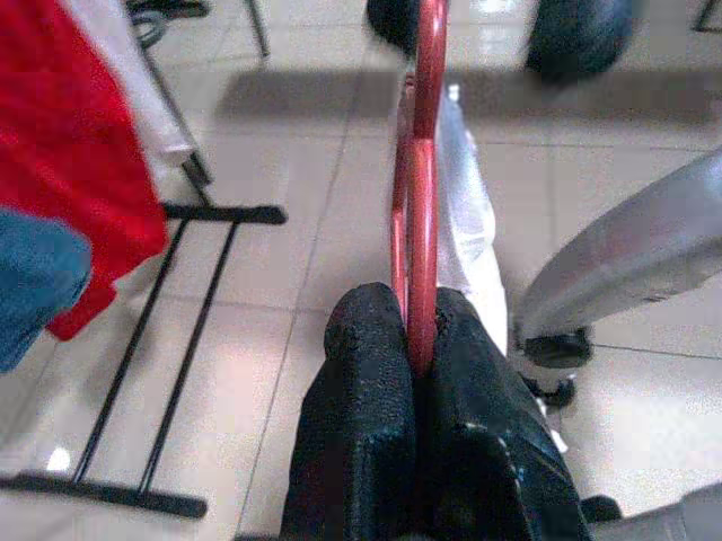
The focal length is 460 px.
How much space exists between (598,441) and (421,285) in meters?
0.87

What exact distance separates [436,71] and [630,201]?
440 mm

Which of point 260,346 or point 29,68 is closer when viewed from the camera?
point 29,68

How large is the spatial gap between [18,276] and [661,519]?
663mm

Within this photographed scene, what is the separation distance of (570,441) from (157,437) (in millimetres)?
760

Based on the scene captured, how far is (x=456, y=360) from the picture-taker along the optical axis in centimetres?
6.6

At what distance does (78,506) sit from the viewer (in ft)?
2.74

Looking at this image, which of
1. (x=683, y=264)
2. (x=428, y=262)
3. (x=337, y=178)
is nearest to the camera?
(x=428, y=262)

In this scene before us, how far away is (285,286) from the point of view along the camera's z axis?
39.93 inches

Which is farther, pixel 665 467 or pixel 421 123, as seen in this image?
pixel 665 467

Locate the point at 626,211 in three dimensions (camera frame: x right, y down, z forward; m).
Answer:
(0.246, -0.060, 0.428)

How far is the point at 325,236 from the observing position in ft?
3.51

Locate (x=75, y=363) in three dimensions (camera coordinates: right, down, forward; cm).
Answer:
(-62.9, 19.2, 98.7)

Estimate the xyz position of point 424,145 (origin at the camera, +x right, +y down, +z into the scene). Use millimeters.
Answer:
(10, -21, 73)

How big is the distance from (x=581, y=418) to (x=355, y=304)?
86.1cm

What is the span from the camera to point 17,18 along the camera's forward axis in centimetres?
51.8

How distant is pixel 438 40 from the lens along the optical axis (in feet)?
0.21

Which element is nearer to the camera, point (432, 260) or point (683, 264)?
point (432, 260)

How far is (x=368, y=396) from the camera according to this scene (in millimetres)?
61

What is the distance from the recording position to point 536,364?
632mm

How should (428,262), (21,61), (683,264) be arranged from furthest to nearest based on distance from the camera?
(21,61) > (683,264) > (428,262)

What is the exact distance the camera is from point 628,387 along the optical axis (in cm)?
82.2

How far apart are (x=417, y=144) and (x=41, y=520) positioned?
107.3cm
